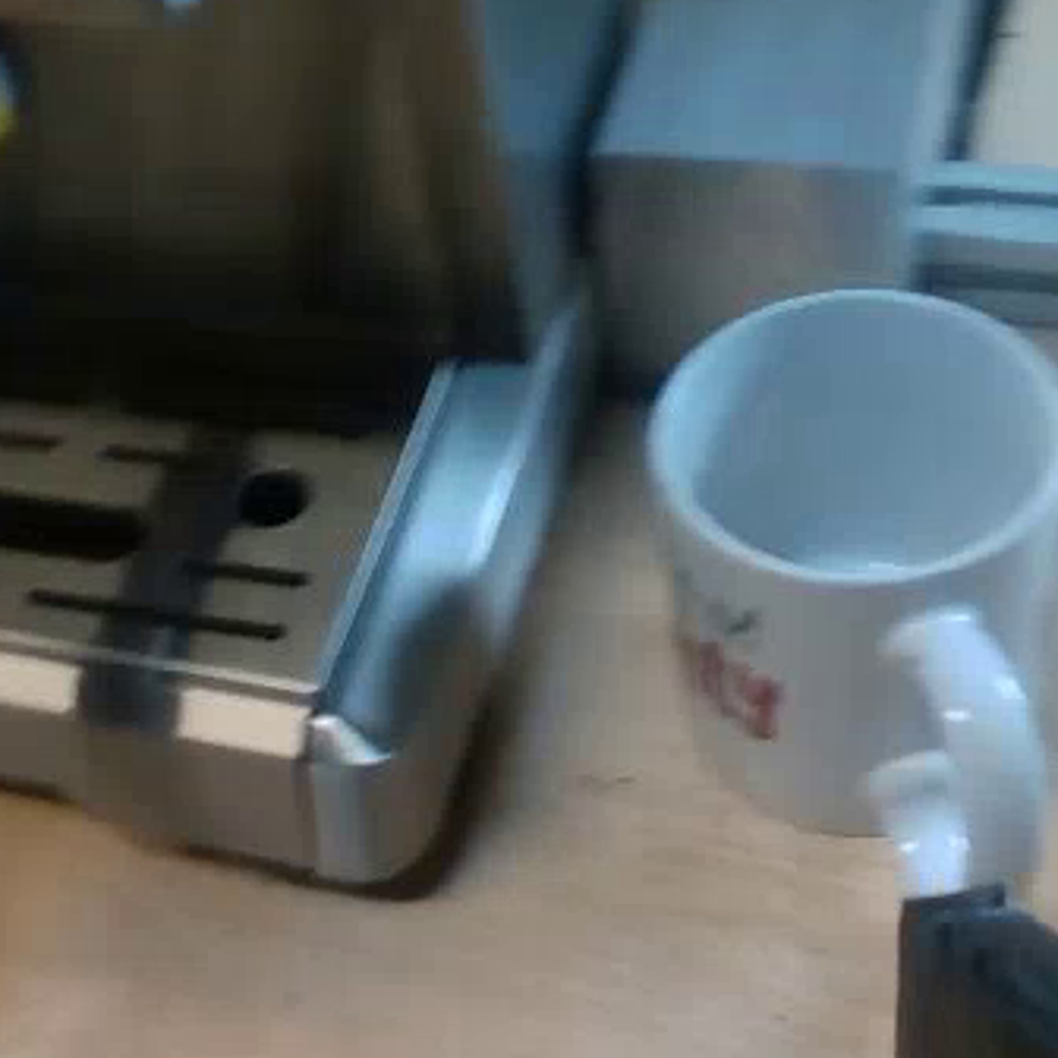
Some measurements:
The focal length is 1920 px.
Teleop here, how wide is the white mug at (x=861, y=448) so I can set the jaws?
About 77 millimeters.
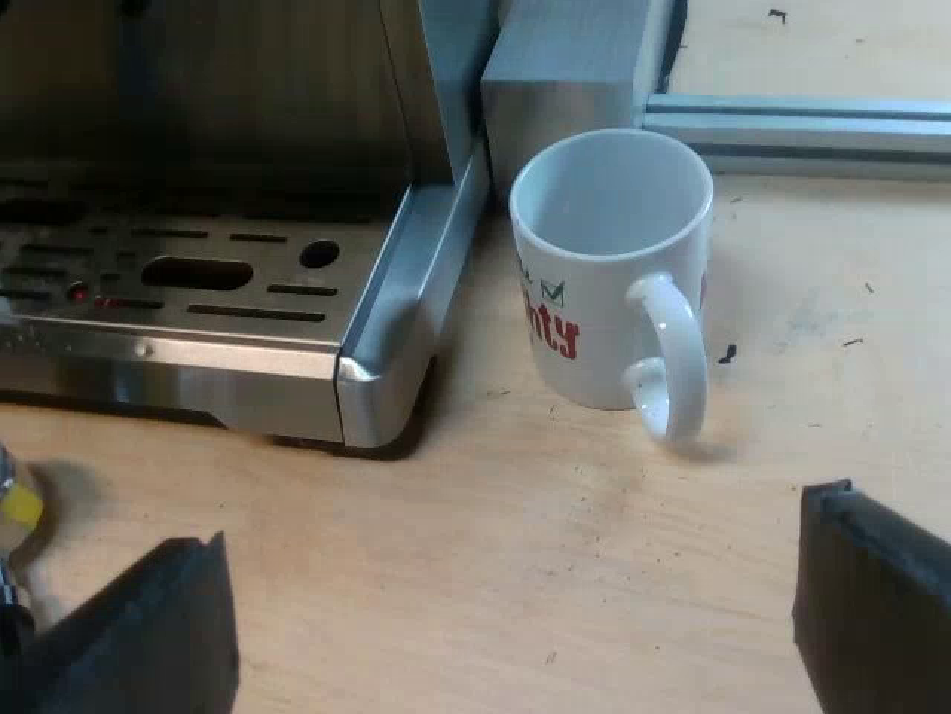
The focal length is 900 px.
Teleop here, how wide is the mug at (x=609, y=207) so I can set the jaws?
About 76 millimeters.
